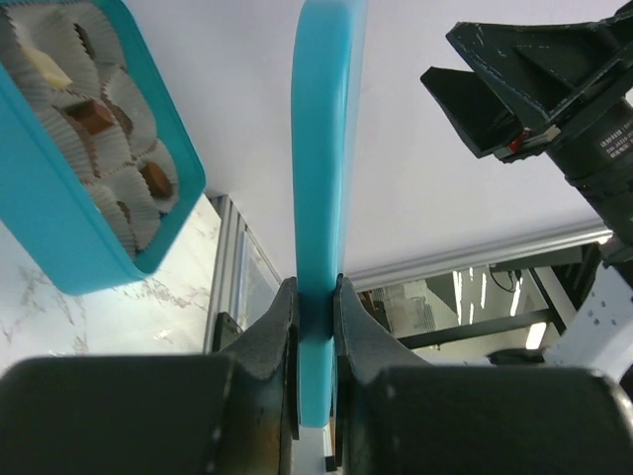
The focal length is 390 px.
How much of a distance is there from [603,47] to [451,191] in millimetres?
448

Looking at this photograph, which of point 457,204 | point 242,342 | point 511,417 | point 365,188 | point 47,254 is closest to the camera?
point 511,417

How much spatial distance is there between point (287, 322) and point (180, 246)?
14.82 inches

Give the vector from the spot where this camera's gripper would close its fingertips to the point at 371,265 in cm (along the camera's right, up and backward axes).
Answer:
(10.4, -3.8, -66.2)

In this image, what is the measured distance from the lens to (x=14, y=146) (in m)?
0.211

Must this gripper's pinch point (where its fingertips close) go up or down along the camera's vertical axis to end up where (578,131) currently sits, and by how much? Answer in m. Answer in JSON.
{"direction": "up", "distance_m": 0.087}

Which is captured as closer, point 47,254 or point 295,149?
point 295,149

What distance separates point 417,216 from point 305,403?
23.50 inches

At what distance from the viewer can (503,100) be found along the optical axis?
234 millimetres

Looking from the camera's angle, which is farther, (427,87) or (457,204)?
(457,204)

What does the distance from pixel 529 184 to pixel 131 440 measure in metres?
0.747

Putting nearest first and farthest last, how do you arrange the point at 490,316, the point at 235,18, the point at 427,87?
the point at 427,87
the point at 235,18
the point at 490,316

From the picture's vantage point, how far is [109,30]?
0.337m

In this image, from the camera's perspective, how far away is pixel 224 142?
1.831 ft

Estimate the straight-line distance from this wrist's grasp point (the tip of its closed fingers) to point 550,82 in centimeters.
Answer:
19.5

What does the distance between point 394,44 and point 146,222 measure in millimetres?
355

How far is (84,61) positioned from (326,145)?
302 mm

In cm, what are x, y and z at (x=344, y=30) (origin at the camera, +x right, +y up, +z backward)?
(0.5, 4.8, -8.9)

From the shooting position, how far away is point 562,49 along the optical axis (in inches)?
9.04

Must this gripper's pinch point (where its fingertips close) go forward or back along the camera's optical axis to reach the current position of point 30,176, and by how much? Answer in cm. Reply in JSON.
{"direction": "forward", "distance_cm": 7.1}

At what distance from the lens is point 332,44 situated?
88mm

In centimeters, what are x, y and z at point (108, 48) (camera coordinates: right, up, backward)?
(-18.9, 16.8, -33.9)

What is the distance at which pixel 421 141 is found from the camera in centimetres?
58.4

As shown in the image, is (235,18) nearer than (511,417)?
No

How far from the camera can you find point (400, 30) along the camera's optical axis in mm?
461

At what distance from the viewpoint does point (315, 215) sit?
0.348 feet

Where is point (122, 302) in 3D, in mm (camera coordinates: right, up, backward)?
(-169, -54, -325)
